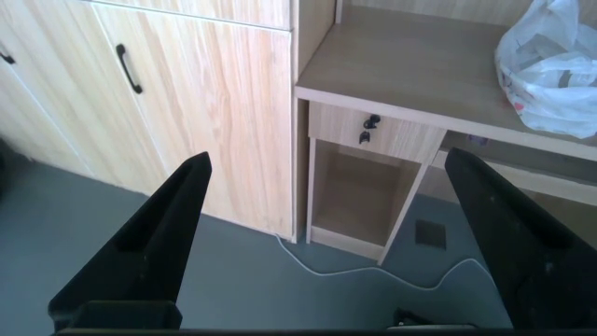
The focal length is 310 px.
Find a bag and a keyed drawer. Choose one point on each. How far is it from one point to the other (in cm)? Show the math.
Bag: at (539, 43), depth ~ 59.8 cm
Keyed drawer: at (403, 139), depth ~ 64.0 cm
Difference in the image plane ~ 31.0 cm
Depth difference = 64.0 - 59.8 = 4.2 cm
Straight-line distance = sqrt(difference in the image plane**2 + depth difference**2) = sqrt(31.0**2 + 4.2**2) = 31.3 cm
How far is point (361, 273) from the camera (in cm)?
103.1
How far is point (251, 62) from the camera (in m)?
0.606
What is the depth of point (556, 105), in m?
0.508
